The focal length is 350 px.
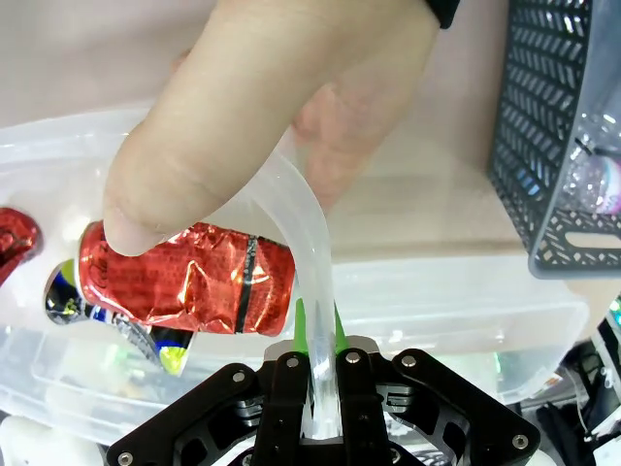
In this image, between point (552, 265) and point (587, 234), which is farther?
point (587, 234)

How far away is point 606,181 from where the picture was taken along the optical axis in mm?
247

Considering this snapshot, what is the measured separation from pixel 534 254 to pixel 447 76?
15.7 centimetres

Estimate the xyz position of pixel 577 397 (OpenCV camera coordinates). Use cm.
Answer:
(210.7, 123.7, 199.9)

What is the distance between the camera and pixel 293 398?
94 millimetres

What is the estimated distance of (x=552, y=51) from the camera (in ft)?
0.534

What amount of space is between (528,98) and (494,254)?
0.203 m

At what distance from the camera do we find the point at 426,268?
0.380 m

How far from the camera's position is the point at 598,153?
0.850ft

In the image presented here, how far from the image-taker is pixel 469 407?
8.4 centimetres

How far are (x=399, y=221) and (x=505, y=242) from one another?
130 millimetres

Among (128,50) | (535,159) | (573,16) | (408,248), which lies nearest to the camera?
(573,16)

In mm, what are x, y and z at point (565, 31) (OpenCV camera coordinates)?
(152, -125, 143)

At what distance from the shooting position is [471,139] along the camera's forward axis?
287 mm

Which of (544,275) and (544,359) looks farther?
(544,359)

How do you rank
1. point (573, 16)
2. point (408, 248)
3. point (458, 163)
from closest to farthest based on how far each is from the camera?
point (573, 16), point (458, 163), point (408, 248)

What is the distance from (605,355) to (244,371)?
6.180 feet

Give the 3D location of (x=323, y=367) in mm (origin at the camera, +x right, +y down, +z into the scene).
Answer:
(4, 43, 115)

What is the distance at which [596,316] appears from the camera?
432 millimetres

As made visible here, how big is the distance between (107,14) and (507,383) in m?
0.635

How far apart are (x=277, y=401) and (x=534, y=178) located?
22.1cm

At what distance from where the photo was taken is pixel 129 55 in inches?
9.80

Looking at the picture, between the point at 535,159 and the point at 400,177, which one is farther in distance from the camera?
the point at 400,177
